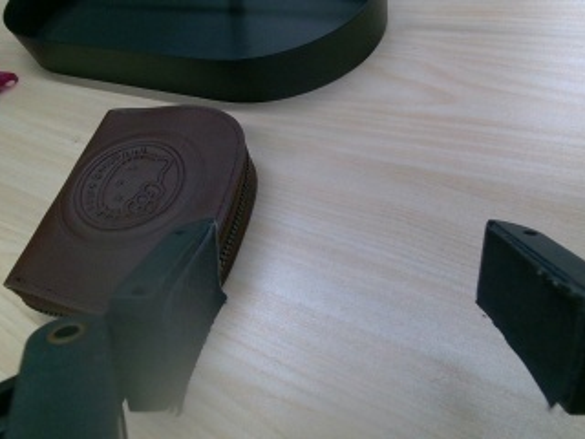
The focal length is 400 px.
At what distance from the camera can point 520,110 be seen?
0.625 ft

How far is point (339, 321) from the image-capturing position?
0.501 ft

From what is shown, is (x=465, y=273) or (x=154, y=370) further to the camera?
(x=465, y=273)

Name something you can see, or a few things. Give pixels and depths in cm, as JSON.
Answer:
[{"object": "pouch", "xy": [132, 196], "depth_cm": 17.2}]

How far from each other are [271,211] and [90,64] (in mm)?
178

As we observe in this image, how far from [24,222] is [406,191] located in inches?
7.82

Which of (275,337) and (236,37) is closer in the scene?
(275,337)

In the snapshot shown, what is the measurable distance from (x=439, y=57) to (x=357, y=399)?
189 millimetres

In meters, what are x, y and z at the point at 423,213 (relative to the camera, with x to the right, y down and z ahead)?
(0.057, -0.003, 0.171)

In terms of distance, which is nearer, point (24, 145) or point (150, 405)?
point (150, 405)

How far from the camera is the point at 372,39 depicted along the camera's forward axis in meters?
0.231

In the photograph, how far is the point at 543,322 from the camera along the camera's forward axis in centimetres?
7.3

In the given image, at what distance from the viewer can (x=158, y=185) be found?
17.3 centimetres

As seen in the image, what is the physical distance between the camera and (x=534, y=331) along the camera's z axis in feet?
0.251

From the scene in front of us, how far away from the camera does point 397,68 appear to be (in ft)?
0.741

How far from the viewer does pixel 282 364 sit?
148 mm

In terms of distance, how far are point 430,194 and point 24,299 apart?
17.4 cm

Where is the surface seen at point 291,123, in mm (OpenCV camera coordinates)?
(0, -53, 218)
